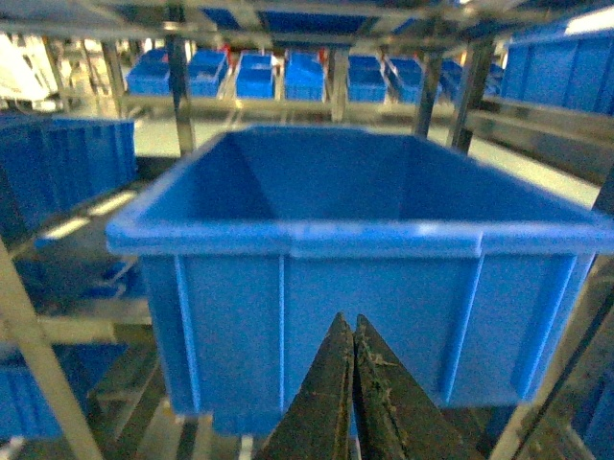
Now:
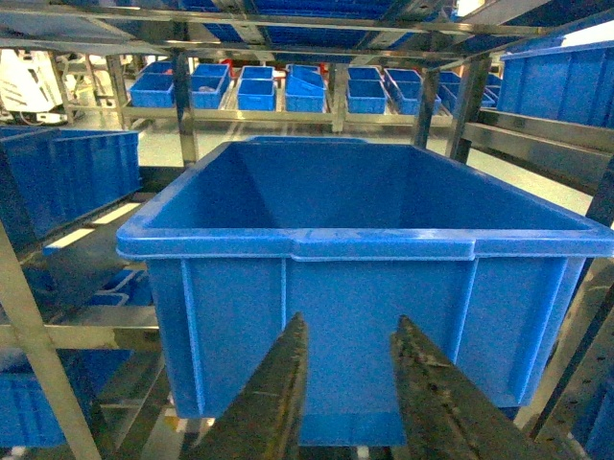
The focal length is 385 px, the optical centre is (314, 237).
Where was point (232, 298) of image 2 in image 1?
[228, 295]
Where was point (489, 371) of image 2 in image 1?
[493, 369]
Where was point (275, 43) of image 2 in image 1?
[273, 30]
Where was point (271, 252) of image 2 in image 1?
[268, 248]
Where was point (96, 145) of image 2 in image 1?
[90, 134]
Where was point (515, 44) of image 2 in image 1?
[520, 31]
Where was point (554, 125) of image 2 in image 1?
[558, 114]
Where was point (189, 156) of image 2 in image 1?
[186, 146]
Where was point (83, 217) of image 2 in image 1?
[79, 207]
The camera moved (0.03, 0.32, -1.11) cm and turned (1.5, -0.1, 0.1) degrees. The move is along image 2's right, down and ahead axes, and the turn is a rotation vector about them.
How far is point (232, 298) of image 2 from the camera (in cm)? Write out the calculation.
In image 1: (228, 295)
Lens distortion: small
Corrected for the turn = (228, 295) rotated by (-1.5, 0.1, -0.1) degrees = (228, 305)
Disparity in y = 305 - 298 = 7 px, too small to triangulate
Depth ≈ 26.5 cm
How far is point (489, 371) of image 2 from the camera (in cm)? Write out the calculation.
In image 1: (493, 369)
Lens distortion: small
Corrected for the turn = (493, 369) rotated by (-1.5, 0.1, -0.1) degrees = (496, 380)
Disparity in y = 380 - 371 = 9 px, too small to triangulate
Depth ≈ 31.4 cm
